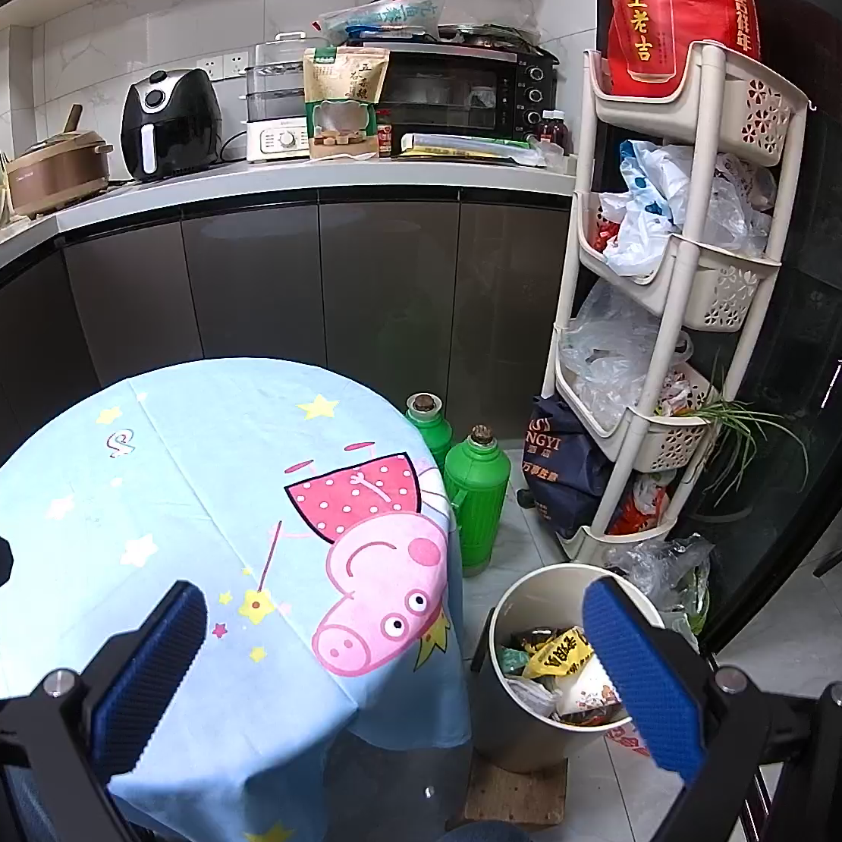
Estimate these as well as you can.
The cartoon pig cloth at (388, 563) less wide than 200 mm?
yes

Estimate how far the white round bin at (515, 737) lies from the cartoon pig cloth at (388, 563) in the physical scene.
approx. 25.6 cm

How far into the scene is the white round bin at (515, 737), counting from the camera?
approx. 41.8 cm

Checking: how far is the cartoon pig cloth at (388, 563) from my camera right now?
approx. 37.4 cm

